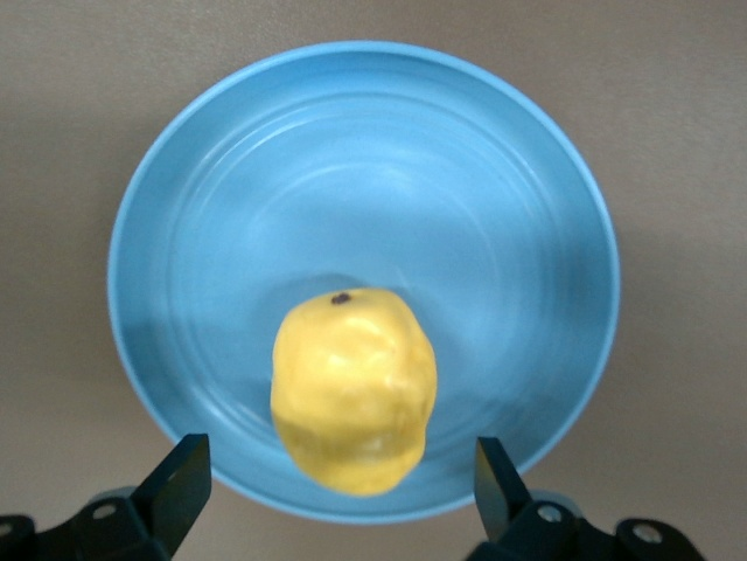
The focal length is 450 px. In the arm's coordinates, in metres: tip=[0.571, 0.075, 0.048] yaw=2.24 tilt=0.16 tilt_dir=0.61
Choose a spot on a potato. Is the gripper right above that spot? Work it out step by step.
Potato: pixel (354, 393)
Spot straight below the gripper: (346, 446)
Error right in the picture ≈ 0.004 m
Error up in the picture ≈ 0.024 m
Picture right, in the arm's axes = (cos(yaw), sin(yaw)) = (cos(2.24), sin(2.24)) = (-0.620, 0.784)
Picture up, in the arm's axes = (-sin(yaw), cos(yaw)) = (-0.784, -0.620)
Move = error right × picture right + error up × picture up = 0.004 × (-0.620, 0.784) + 0.024 × (-0.784, -0.620) = (-0.021, -0.012) m
Target = tip + move = (0.571, 0.075) + (-0.021, -0.012) = (0.550, 0.063) m
Distance to move = √((-0.021)² + (-0.012)²) = 0.024 m
Lined up (within 0.02 m)? 0.024 ≥ 0.02, so no
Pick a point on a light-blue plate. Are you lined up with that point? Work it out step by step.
Light-blue plate: pixel (467, 174)
Spot straight below the gripper: (346, 446)
Error right in the picture ≈ 0.047 m
Error up in the picture ≈ 0.094 m
Picture right, in the arm's axes = (cos(yaw), sin(yaw)) = (cos(2.24), sin(2.24)) = (-0.620, 0.784)
Picture up, in the arm's axes = (-sin(yaw), cos(yaw)) = (-0.784, -0.620)
Move = error right × picture right + error up × picture up = 0.047 × (-0.620, 0.784) + 0.094 × (-0.784, -0.620) = (-0.103, -0.021) m
Target = tip + move = (0.571, 0.075) + (-0.103, -0.021) = (0.468, 0.054) m
Distance to move = √((-0.103)² + (-0.021)²) = 0.105 m
Lined up (within 0.02 m)? 0.105 ≥ 0.02, so no
